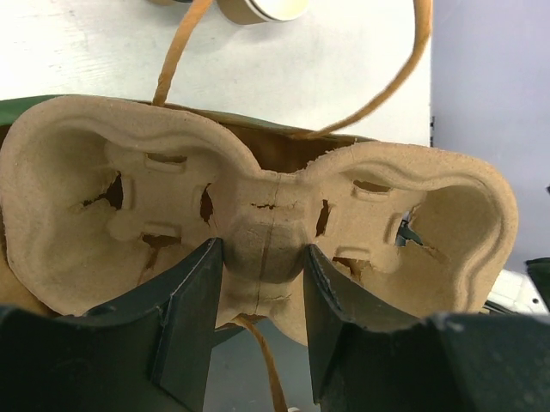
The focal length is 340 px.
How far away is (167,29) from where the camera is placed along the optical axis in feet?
1.238

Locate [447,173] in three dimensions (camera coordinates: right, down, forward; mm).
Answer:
(71, -15, 136)

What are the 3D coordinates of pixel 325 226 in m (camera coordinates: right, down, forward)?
(0.026, 0.008, 0.170)

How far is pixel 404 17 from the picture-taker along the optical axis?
0.562 m

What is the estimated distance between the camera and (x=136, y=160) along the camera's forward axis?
0.153 meters

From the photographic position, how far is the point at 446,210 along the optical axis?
16.0 centimetres

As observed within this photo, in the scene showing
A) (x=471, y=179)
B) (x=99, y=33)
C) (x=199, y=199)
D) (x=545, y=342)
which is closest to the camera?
(x=545, y=342)

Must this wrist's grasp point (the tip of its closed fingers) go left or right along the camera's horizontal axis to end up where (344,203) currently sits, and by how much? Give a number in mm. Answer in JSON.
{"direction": "right", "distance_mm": 40}

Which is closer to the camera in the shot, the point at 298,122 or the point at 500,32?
the point at 298,122

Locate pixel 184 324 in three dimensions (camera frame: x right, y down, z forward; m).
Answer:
(-0.022, 0.029, 0.084)

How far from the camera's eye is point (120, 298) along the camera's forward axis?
83 millimetres

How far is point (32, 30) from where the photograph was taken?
0.317 m

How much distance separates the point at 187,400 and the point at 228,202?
0.259 feet

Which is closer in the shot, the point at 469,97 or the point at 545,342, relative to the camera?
the point at 545,342

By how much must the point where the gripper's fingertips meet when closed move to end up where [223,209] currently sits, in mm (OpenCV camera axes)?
(-18, -18, 3)

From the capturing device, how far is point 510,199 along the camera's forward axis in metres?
0.140

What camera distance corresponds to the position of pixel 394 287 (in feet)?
0.582

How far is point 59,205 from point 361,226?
0.140m

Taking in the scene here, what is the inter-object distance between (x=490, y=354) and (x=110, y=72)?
41.4 centimetres

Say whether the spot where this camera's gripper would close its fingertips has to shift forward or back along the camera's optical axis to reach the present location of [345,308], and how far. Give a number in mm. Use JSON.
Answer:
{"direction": "back", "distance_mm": 73}

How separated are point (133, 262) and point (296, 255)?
0.084 metres

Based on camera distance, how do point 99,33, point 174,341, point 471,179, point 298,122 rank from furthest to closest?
point 298,122
point 99,33
point 471,179
point 174,341

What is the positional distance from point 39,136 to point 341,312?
125mm

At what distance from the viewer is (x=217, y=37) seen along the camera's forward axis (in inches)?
16.11

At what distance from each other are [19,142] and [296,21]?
428 millimetres

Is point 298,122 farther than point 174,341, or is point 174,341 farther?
point 298,122

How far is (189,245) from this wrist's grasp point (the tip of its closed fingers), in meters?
0.045
